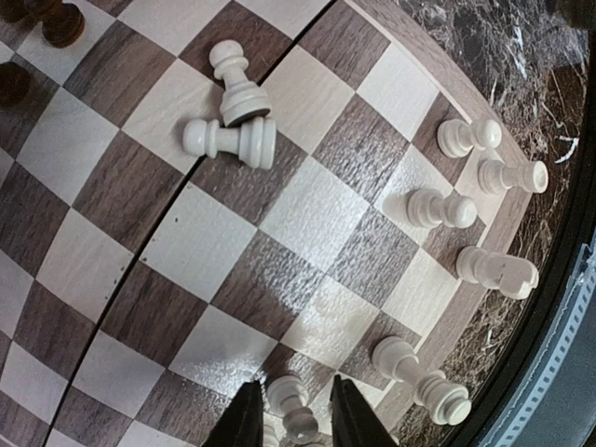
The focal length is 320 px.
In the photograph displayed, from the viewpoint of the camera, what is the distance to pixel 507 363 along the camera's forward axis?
190 millimetres

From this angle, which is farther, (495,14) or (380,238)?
(495,14)

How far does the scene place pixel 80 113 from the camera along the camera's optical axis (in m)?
0.087

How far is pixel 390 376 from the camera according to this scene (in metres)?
0.114

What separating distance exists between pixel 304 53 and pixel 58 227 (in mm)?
105

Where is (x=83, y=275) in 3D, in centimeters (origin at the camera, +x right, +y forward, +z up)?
(-7.0, 9.2, -1.7)

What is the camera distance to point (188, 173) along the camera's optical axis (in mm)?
99

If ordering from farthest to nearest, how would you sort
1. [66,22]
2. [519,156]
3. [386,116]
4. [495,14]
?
1. [495,14]
2. [519,156]
3. [386,116]
4. [66,22]

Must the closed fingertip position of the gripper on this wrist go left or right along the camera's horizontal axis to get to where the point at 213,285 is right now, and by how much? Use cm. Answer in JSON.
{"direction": "left", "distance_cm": 2.8}

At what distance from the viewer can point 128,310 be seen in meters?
0.097

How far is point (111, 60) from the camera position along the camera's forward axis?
0.087 metres

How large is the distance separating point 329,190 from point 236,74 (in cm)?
5.0

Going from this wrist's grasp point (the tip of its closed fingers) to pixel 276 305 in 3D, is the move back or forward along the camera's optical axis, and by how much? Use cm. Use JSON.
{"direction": "forward", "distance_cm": 1.8}

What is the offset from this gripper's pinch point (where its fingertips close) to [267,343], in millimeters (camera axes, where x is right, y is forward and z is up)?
(-10, 19, 11)

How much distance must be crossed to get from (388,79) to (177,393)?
0.477ft

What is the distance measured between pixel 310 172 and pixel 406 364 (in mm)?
80

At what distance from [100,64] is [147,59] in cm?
1.7

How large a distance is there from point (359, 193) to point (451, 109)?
6.0 centimetres

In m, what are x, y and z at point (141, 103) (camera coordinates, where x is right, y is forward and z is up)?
(-0.049, 0.092, 0.040)

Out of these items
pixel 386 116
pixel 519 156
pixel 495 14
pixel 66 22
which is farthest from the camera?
pixel 495 14

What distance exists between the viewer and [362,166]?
0.372ft

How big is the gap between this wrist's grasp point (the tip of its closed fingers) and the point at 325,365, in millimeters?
29

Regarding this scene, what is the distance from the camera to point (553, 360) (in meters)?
0.208

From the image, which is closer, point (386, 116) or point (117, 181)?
point (117, 181)

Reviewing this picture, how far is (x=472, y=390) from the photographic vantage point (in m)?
0.182

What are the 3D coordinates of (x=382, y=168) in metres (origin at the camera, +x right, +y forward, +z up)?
(0.035, 0.115, 0.021)

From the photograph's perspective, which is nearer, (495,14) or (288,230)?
(288,230)
